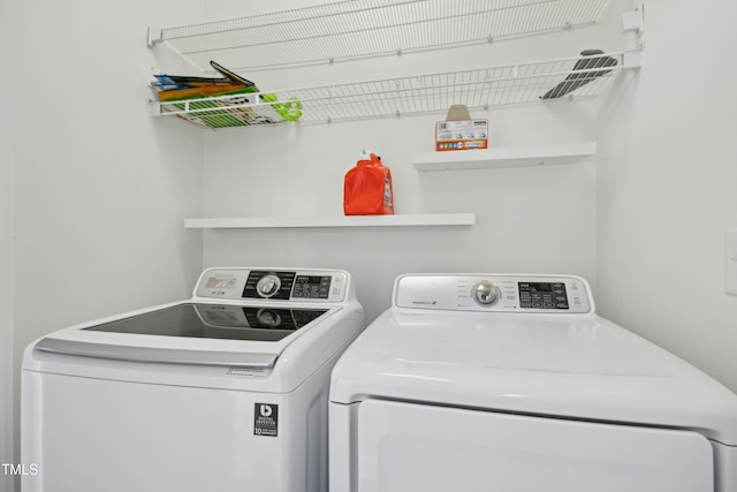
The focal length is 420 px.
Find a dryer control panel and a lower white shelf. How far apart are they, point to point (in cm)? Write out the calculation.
Dryer control panel: at (493, 293), depth ≈ 122.9 cm
Lower white shelf: at (336, 220), depth ≈ 145.5 cm
Difference across the image ≈ 52.4 cm
Depth difference = 145.5 − 122.9 = 22.6 cm
Total distance = √(difference across the image² + depth difference²) = √(52.4² + 22.6²) = 57.1 cm
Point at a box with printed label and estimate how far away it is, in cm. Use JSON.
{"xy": [461, 135], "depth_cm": 138.7}
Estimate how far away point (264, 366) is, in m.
0.839
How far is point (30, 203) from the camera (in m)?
1.108
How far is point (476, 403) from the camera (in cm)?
75.4
